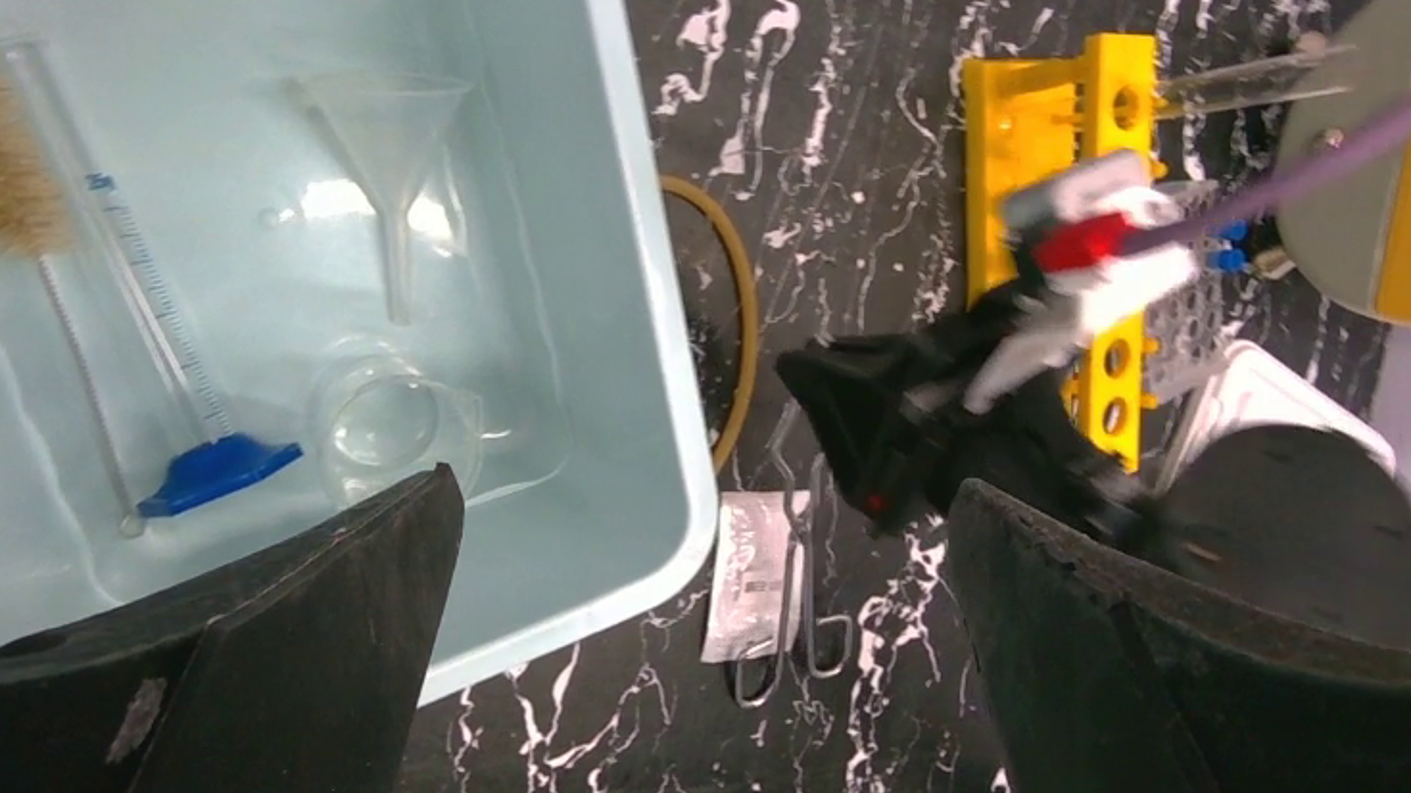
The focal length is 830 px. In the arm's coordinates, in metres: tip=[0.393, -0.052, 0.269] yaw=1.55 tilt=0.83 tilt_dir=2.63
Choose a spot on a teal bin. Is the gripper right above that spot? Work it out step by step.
Teal bin: at (202, 18)
Where the gripper would land: (446, 339)
Error right in the picture ~ -0.083 m
Error up in the picture ~ 0.124 m
Picture right, in the arm's axes = (cos(yaw), sin(yaw)) = (cos(1.55), sin(1.55)) = (0.021, 1.000)
Picture up, in the arm's axes = (-sin(yaw), cos(yaw)) = (-1.000, 0.021)
Move = error right * picture right + error up * picture up = -0.083 * (0.021, 1.000) + 0.124 * (-1.000, 0.021) = (-0.126, -0.080) m
Goal = tip + move = (0.393, -0.052) + (-0.126, -0.080) = (0.267, -0.132) m
Distance to move = sqrt((-0.126)**2 + (-0.080)**2) = 0.149 m
Lined up (within 0.02 m)? 0.149 >= 0.02, so no
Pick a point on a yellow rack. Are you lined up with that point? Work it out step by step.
Yellow rack: at (1051, 104)
Where the gripper would land: (446, 339)
Error right in the picture ~ 0.343 m
Error up in the picture ~ 0.122 m
Picture right, in the arm's axes = (cos(yaw), sin(yaw)) = (cos(1.55), sin(1.55)) = (0.021, 1.000)
Picture up, in the arm's axes = (-sin(yaw), cos(yaw)) = (-1.000, 0.021)
Move = error right * picture right + error up * picture up = 0.343 * (0.021, 1.000) + 0.122 * (-1.000, 0.021) = (-0.115, 0.346) m
Goal = tip + move = (0.393, -0.052) + (-0.115, 0.346) = (0.278, 0.294) m
Distance to move = sqrt((-0.115)**2 + 0.346**2) = 0.365 m
Lined up (within 0.02 m)? 0.365 >= 0.02, so no
